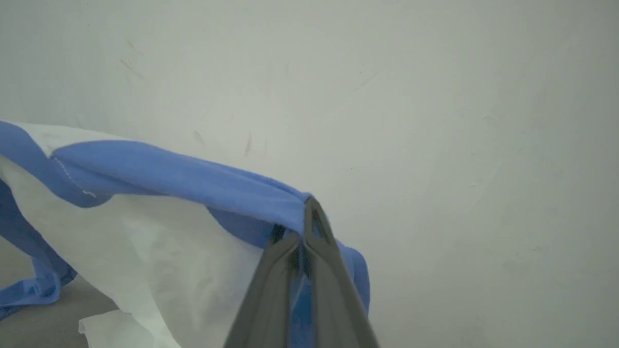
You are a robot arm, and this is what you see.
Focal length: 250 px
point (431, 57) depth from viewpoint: 190 mm
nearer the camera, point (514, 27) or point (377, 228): point (514, 27)
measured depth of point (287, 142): 248 mm
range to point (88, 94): 280 mm
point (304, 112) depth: 231 mm
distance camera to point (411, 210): 250 mm
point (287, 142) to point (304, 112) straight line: 35 mm
